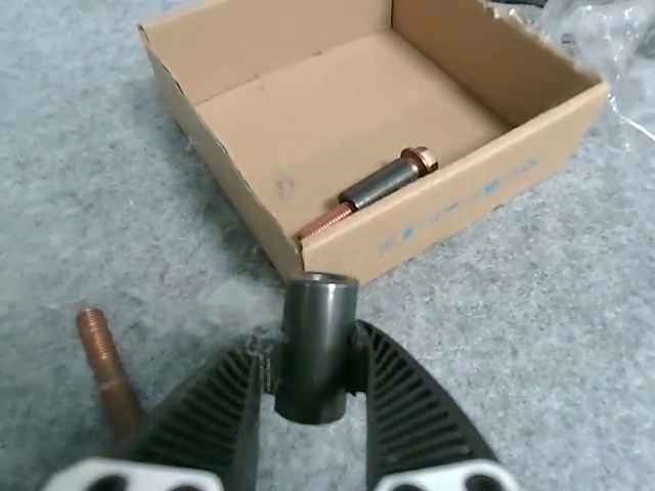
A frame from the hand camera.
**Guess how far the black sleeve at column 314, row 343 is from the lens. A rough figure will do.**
~122 mm.

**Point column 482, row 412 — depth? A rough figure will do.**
~170 mm.

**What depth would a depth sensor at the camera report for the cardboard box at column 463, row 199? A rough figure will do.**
~189 mm.

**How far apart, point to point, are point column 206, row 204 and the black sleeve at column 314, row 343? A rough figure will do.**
~126 mm.

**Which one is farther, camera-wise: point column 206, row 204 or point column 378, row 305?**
Point column 206, row 204.

